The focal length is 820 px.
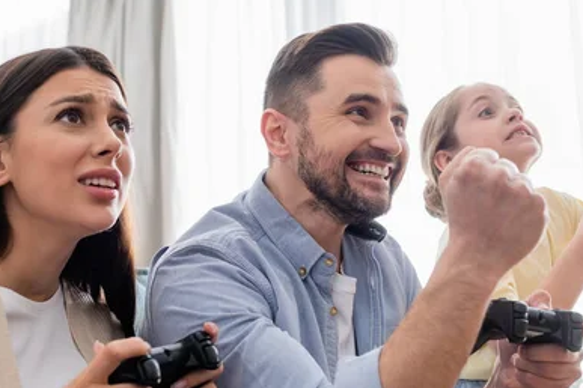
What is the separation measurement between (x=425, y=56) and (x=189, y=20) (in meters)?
1.16

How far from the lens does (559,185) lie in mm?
2392

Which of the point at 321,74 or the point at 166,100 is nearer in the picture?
the point at 321,74

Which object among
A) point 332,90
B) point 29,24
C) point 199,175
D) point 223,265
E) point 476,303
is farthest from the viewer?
point 29,24

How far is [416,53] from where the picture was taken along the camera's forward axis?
9.08 feet

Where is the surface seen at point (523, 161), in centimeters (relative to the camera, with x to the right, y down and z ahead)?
(50, -7, 178)

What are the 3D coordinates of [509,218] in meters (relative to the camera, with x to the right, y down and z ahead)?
(0.22, 0.02, 0.82)

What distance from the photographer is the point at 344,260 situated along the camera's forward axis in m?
1.28

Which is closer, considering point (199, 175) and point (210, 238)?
point (210, 238)

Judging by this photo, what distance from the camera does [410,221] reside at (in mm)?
2713

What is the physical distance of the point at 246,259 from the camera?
42.7 inches

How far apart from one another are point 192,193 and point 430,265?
43.7 inches

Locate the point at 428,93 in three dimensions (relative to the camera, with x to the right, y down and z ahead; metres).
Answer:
(0.45, -0.33, 2.69)

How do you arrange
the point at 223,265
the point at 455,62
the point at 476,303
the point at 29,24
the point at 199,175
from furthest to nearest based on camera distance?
the point at 29,24, the point at 199,175, the point at 455,62, the point at 223,265, the point at 476,303

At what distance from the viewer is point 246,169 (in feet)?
10.4

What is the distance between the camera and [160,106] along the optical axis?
3448 mm

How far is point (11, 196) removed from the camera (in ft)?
3.66

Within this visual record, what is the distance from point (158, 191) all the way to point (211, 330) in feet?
8.37

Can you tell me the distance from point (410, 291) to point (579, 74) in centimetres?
131

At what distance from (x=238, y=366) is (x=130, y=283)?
1.13 feet

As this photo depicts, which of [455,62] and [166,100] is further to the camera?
[166,100]

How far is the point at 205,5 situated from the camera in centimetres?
339

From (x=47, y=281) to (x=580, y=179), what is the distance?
171 centimetres
